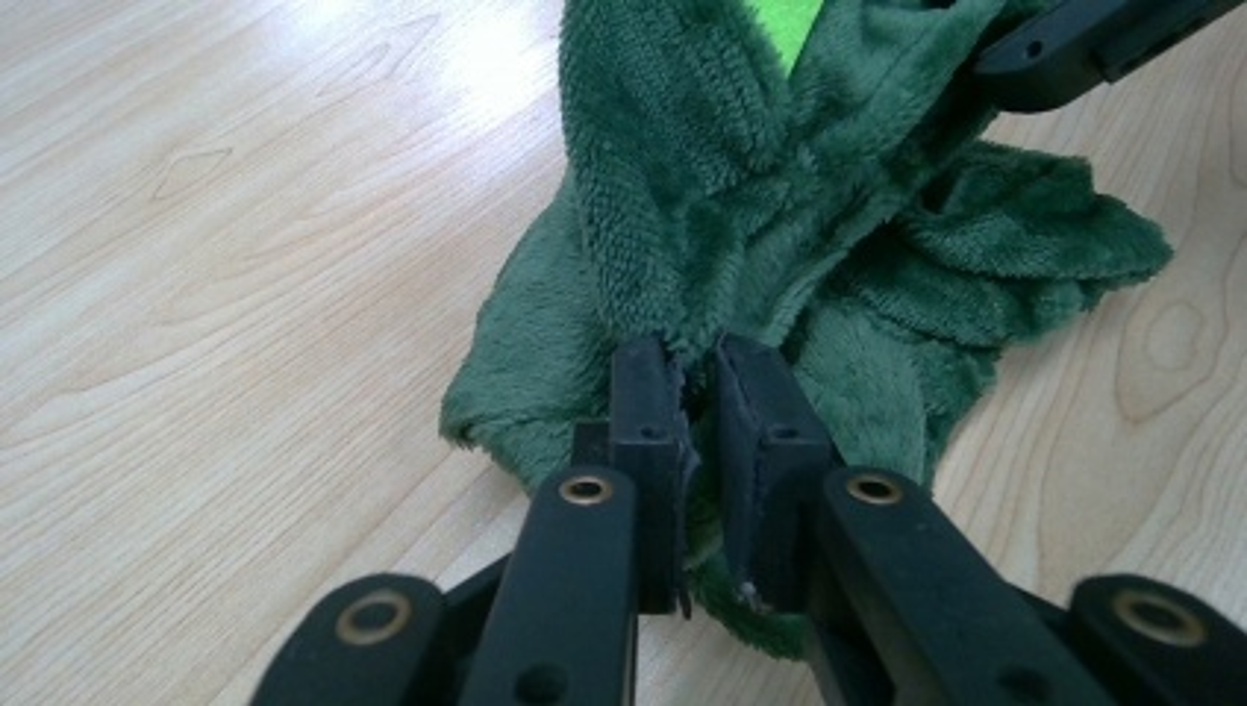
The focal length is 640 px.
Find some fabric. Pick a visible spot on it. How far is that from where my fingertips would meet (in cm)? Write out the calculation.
Where the fingertips would meet: pixel (678, 395), depth: about 11.4 cm
Fabric: pixel (789, 210), depth: about 11.7 cm
Ahead = object depth - fingertip depth = 11.7 - 11.4 = 0.3 cm
Right of the fingertips: about 2.1 cm
Down from the fingertips: about -3.4 cm
Total distance = sqrt(ahead^2 + right^2 + down^2) = sqrt(0.3^2 + 2.1^2 + (-3.4)^2) = 4.0 cm
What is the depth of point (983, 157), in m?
0.152
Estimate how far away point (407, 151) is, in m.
0.224
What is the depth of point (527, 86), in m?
0.238
